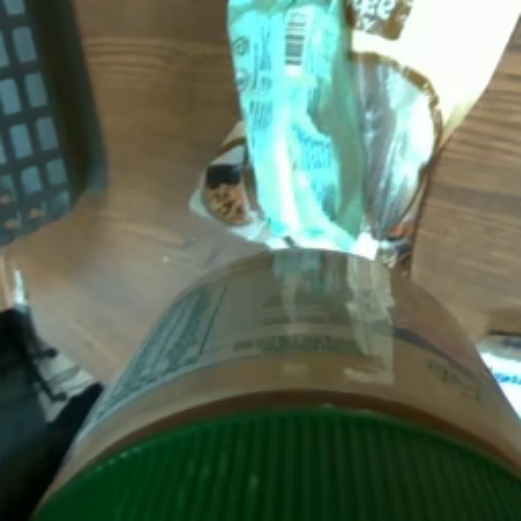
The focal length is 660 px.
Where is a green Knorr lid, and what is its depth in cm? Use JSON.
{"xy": [285, 501], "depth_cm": 6.1}
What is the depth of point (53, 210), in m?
0.572
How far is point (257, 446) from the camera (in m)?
0.067
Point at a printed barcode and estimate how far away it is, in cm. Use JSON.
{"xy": [296, 19], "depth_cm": 29.9}
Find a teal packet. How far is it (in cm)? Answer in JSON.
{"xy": [300, 106], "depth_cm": 30.5}
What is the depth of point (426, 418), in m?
0.074
